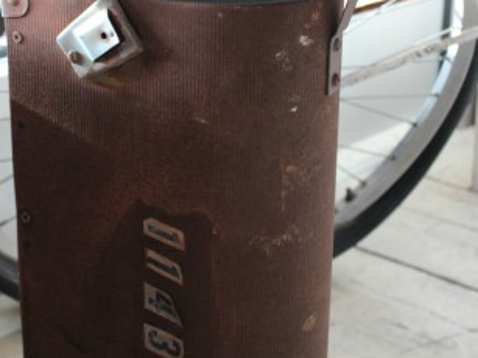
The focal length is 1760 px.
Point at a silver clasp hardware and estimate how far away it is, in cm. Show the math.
Position in the image: (100, 38)
Edge pixels: (72, 66), (123, 13)
Apparent span = sqrt((123 - 72)**2 + (66 - 13)**2) = 74 px
Physical span ~ 7.2 cm
Depth = focal length * physical span / apparent span = 1760 * 7.2 / 74 = 171.2 cm
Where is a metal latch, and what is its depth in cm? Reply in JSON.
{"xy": [349, 7], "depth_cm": 174.1}
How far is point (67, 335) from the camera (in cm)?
186.8
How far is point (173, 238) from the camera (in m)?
1.775
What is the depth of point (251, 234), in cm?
177.2
